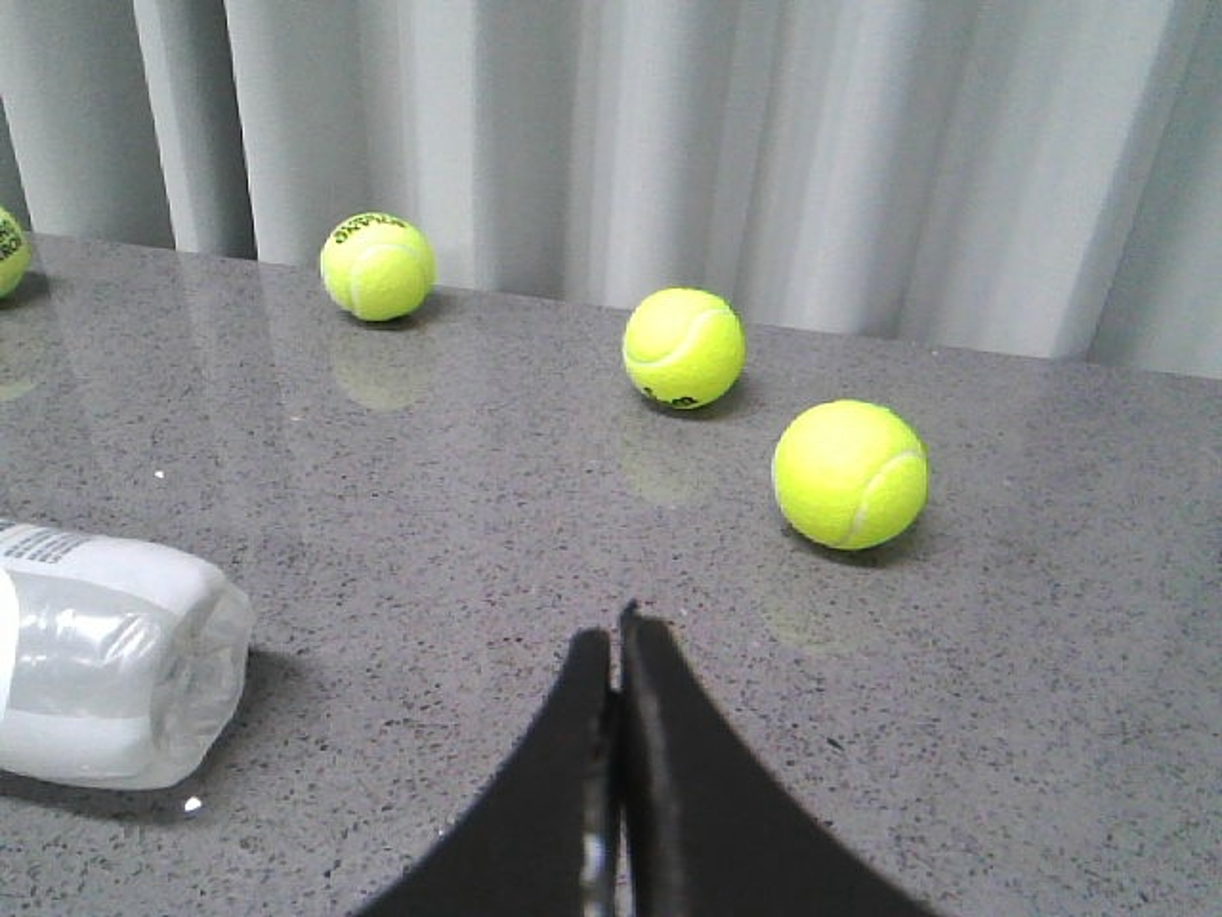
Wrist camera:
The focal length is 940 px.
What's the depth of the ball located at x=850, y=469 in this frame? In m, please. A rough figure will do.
It's roughly 0.39 m from the lens.
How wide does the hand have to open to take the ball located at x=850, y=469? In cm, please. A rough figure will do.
Roughly 7 cm.
